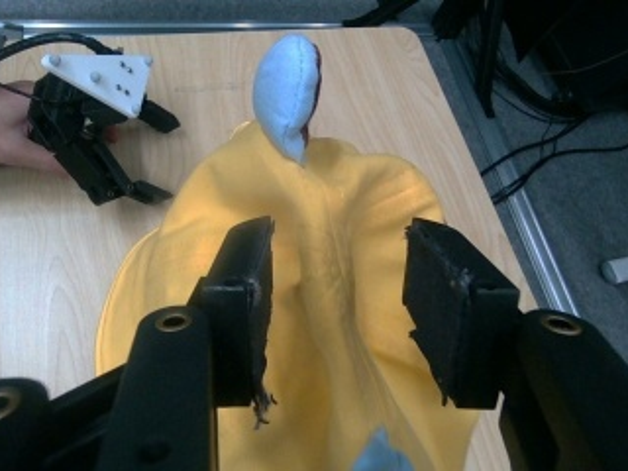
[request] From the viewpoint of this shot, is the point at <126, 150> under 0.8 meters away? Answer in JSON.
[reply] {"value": true}
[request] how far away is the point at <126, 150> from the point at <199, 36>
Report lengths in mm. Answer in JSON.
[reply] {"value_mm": 175}
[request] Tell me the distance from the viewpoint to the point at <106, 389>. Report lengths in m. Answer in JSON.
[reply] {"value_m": 0.064}
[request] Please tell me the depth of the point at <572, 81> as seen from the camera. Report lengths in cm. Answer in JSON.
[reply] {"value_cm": 142.2}
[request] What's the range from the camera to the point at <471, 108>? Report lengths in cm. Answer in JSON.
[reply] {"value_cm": 142.2}
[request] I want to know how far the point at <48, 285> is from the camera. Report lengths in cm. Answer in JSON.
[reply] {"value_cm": 36.0}
